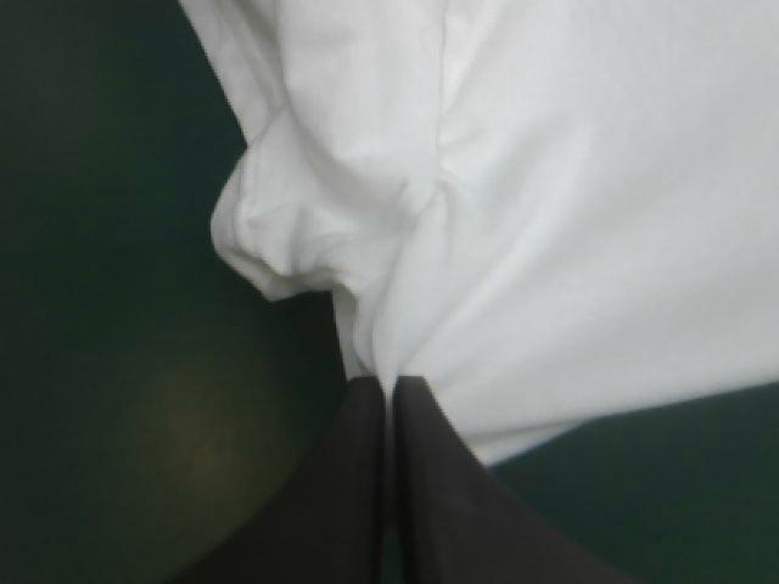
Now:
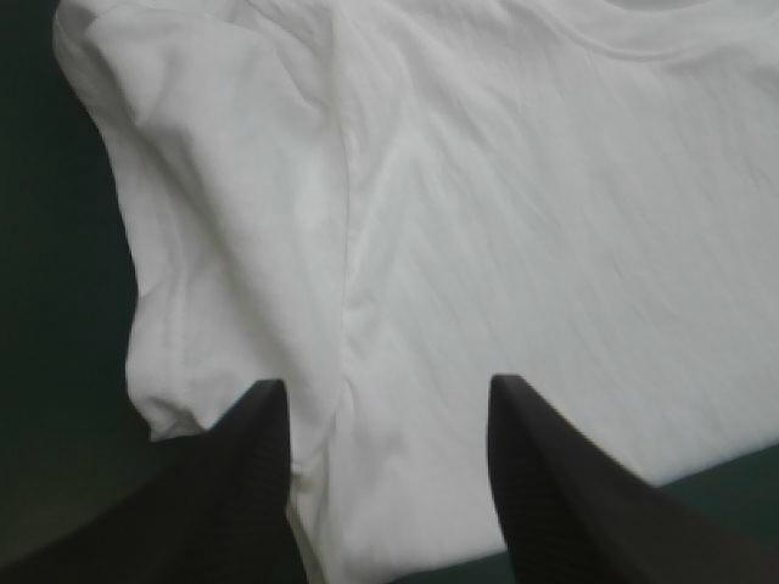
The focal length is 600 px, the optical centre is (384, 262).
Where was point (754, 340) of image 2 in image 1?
out of view
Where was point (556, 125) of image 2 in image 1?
out of view
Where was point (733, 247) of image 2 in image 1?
out of view
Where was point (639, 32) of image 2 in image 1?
out of view
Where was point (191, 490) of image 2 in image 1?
on the gripper
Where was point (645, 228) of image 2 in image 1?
out of view
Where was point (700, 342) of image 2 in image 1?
out of view
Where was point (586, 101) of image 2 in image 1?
out of view
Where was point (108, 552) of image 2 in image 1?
on the gripper
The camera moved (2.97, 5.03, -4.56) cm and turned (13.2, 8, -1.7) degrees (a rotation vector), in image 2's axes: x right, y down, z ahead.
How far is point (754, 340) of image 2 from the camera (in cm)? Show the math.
Same point in image 1: out of view, so can't triangulate
Depth ≈ 25.7 cm
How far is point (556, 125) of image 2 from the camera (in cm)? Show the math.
Same point in image 1: out of view, so can't triangulate
Depth ≈ 27.1 cm
